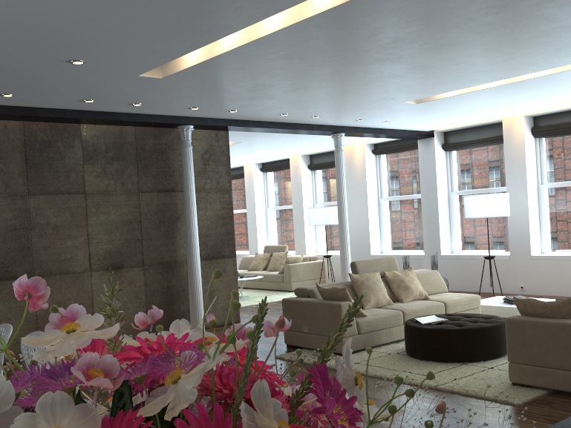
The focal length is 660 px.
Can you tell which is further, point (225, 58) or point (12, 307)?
point (12, 307)

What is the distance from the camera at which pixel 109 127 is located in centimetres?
870

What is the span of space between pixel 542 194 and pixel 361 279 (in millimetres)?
4746

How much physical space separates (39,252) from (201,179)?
8.35 feet

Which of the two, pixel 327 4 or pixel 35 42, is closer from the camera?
pixel 327 4

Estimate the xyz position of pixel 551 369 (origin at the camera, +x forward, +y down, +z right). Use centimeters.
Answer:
(519, 123, 210)

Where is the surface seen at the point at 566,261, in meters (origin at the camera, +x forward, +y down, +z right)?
(10.48, 0.76, 4.48)

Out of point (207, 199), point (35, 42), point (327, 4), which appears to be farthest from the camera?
point (207, 199)

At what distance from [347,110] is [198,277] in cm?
313

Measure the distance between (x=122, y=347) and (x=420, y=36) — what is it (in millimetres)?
5466

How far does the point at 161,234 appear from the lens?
9109 millimetres

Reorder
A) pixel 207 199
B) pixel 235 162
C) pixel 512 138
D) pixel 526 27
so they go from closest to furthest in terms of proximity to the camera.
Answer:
pixel 526 27 < pixel 207 199 < pixel 512 138 < pixel 235 162

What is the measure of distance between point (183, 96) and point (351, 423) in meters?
7.32

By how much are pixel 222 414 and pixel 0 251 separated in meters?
8.06

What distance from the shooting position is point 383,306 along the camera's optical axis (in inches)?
314

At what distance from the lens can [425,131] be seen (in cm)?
1221

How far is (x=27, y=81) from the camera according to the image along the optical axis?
6.39 meters

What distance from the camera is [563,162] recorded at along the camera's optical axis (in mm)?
10841

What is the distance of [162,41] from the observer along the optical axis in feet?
17.4

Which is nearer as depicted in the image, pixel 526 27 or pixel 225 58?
pixel 526 27

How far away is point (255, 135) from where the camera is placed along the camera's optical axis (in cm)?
1135

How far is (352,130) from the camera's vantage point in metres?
11.0

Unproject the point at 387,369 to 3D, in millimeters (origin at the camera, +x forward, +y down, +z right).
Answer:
(6278, 1495, 975)
